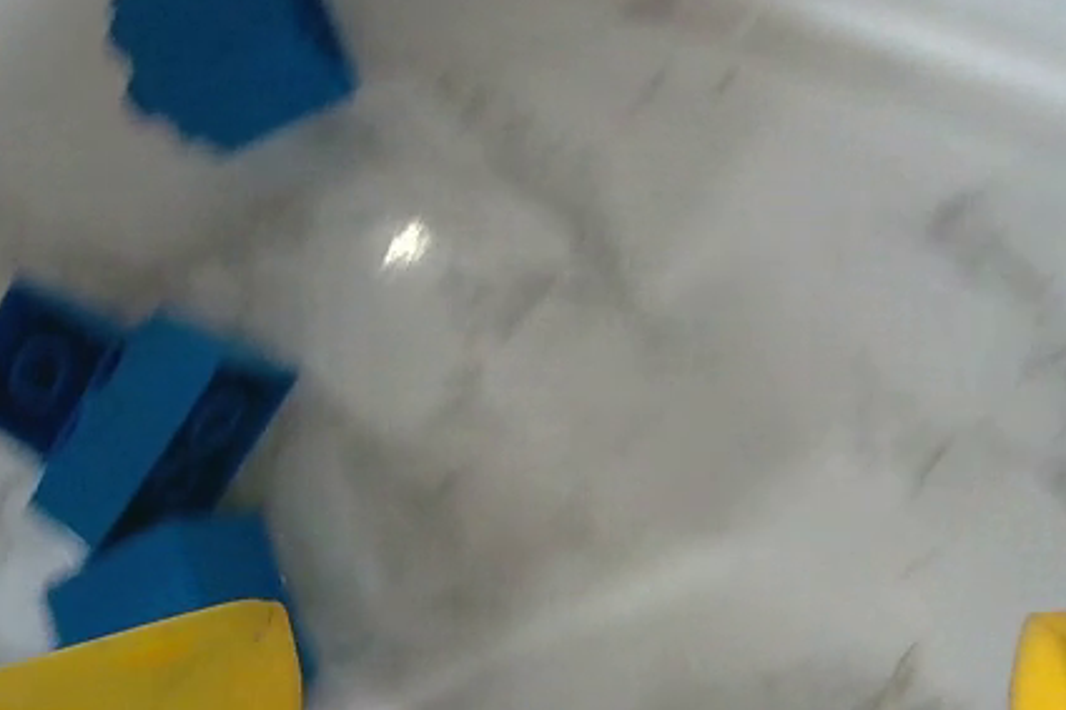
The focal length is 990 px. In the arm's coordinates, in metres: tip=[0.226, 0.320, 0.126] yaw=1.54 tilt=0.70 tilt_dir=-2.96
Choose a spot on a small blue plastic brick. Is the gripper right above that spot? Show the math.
Small blue plastic brick: pixel (229, 38)
Spot straight below the gripper: (752, 592)
Gap right in the image ≈ -0.107 m
Gap up in the image ≈ 0.114 m
Image right, in the arm's axes = (cos(yaw), sin(yaw)) = (cos(1.54), sin(1.54)) = (0.031, 1.000)
Image up, in the arm's axes = (-sin(yaw), cos(yaw)) = (-1.000, 0.031)
Move = gap right × image right + gap up × image up = -0.107 × (0.031, 1.000) + 0.114 × (-1.000, 0.031) = (-0.117, -0.103) m
Goal = tip + move = (0.226, 0.320) + (-0.117, -0.103) = (0.109, 0.217) m
Distance to move = √((-0.117)² + (-0.103)²) = 0.156 m
Lined up (within 0.02 m)? 0.156 ≥ 0.02, so no
